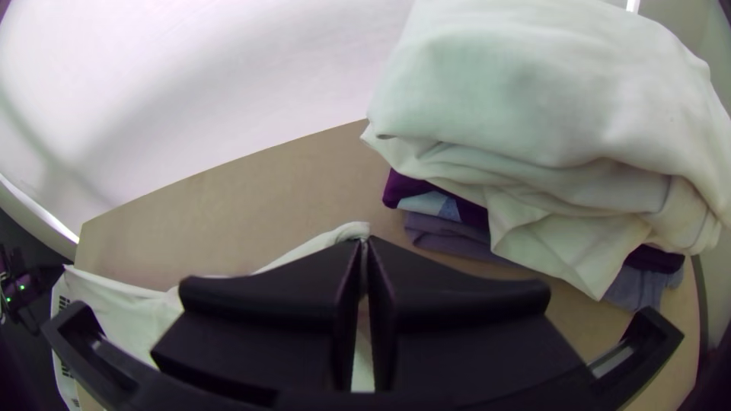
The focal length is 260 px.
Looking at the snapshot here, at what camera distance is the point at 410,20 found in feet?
0.511

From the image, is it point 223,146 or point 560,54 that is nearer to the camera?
point 560,54

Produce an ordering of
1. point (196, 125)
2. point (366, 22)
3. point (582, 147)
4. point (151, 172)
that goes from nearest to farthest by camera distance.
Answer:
point (582, 147)
point (366, 22)
point (196, 125)
point (151, 172)

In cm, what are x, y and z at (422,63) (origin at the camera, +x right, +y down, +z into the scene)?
(2.7, -5.4, 11.6)

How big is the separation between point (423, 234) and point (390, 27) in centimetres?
24.7

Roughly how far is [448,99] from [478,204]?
88 millimetres

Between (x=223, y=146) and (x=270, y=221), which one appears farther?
(x=223, y=146)

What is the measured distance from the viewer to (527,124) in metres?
0.101

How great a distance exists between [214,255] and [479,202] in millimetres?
277

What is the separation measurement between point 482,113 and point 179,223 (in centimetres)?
37.7

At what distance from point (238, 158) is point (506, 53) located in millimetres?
334

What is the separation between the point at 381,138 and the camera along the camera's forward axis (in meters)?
0.132

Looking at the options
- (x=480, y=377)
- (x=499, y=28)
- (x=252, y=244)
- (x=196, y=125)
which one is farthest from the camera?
(x=196, y=125)

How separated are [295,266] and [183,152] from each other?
0.435m

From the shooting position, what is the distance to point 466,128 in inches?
4.54

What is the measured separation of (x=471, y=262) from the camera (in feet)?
0.645

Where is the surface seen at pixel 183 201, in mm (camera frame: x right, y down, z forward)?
(-266, 39, 313)

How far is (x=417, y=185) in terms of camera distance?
207mm

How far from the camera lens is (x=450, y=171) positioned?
14.8 centimetres

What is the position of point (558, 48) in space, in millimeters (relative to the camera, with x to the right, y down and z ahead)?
(92, -61, 89)

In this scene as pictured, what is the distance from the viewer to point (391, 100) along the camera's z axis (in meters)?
0.125

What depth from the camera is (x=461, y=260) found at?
0.200 metres
